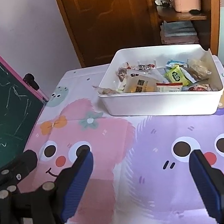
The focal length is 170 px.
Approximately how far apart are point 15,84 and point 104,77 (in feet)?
1.719

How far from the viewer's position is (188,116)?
40.2cm

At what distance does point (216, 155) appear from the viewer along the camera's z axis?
1.011 feet

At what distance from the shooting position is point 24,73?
3.598ft

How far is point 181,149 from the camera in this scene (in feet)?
1.138

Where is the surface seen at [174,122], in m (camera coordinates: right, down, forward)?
(0.158, 0.027, 0.405)

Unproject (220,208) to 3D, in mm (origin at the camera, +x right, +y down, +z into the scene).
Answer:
(48, 47, 57)

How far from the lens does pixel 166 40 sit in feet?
3.757

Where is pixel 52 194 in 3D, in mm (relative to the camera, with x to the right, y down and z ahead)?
(-32, 42, 76)

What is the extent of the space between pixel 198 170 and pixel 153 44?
166.8 centimetres

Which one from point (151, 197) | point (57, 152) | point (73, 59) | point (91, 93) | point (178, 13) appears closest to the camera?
point (151, 197)

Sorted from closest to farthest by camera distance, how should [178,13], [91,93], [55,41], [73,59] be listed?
[91,93]
[178,13]
[55,41]
[73,59]

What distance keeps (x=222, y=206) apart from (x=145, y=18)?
162.3cm

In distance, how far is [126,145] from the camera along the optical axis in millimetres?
404

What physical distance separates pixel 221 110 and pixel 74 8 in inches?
62.93

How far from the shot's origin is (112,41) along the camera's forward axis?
1624 mm

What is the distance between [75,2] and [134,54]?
4.067ft

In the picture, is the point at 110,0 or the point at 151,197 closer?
the point at 151,197

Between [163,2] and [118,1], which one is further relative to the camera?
[118,1]

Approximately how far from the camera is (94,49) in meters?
1.738

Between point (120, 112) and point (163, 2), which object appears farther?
point (163, 2)

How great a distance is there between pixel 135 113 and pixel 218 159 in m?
0.246

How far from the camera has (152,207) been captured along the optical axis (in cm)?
28.4
